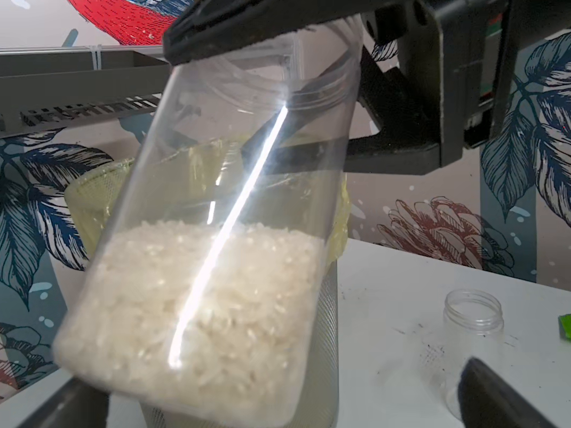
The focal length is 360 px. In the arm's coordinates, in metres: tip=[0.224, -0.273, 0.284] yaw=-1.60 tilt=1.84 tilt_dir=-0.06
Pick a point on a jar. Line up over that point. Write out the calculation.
Jar: pixel (473, 316)
Going straight down, the gripper lands at: (281, 373)
Error right in the image ≈ 0.169 m
Error up in the image ≈ 0.237 m
Image right, in the arm's axes = (cos(yaw), sin(yaw)) = (cos(-1.60), sin(-1.60)) = (-0.029, -1.000)
Image up, in the arm's axes = (-sin(yaw), cos(yaw)) = (1.000, -0.029)
Move = error right × image right + error up × image up = 0.169 × (-0.029, -1.000) + 0.237 × (1.000, -0.029) = (0.232, -0.176) m
Goal = tip + move = (0.224, -0.273) + (0.232, -0.176) = (0.456, -0.449) m
Distance to move = √(0.232² + (-0.176)²) = 0.291 m
Lined up already (within 0.02 m)? 0.291 ≥ 0.02, so no
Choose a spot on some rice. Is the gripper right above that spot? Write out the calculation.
Rice: pixel (231, 380)
Going straight down, the gripper lands at: (281, 373)
Error right in the image ≈ -0.007 m
Error up in the image ≈ -0.019 m
Image right, in the arm's axes = (cos(yaw), sin(yaw)) = (cos(-1.60), sin(-1.60)) = (-0.029, -1.000)
Image up, in the arm's axes = (-sin(yaw), cos(yaw)) = (1.000, -0.029)
Move = error right × image right + error up × image up = -0.007 × (-0.029, -1.000) + (-0.019) × (1.000, -0.029) = (-0.019, 0.008) m
Goal = tip + move = (0.224, -0.273) + (-0.019, 0.008) = (0.205, -0.265) m
Distance to move = √((-0.019)² + 0.008²) = 0.021 m
Lined up (within 0.02 m)? 0.021 ≥ 0.02, so no
